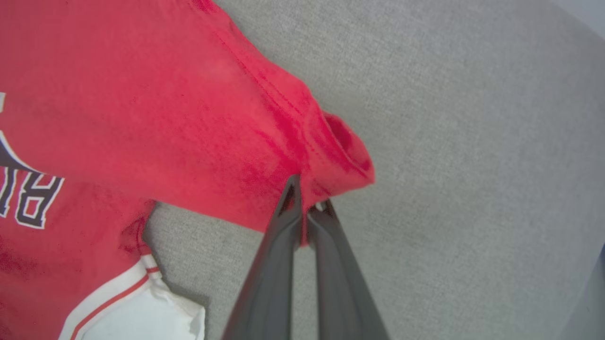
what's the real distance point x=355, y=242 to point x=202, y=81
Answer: Around 16.3 centimetres.
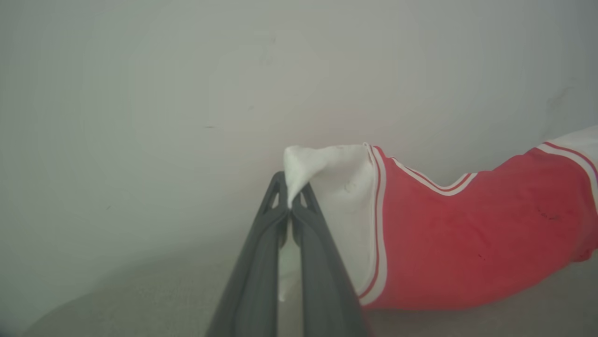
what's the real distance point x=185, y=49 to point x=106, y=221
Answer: Around 34.8 centimetres.
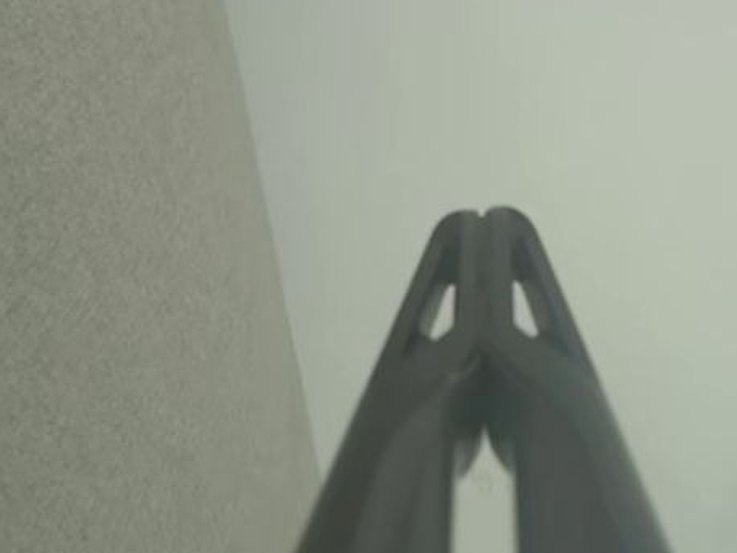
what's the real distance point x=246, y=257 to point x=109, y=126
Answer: Around 14.3 centimetres.
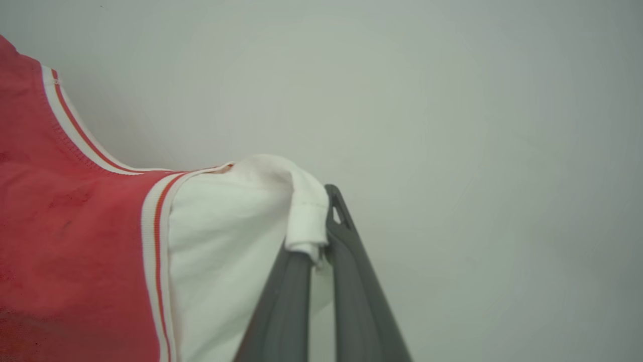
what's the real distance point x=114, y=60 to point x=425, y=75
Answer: Around 34.2 centimetres.
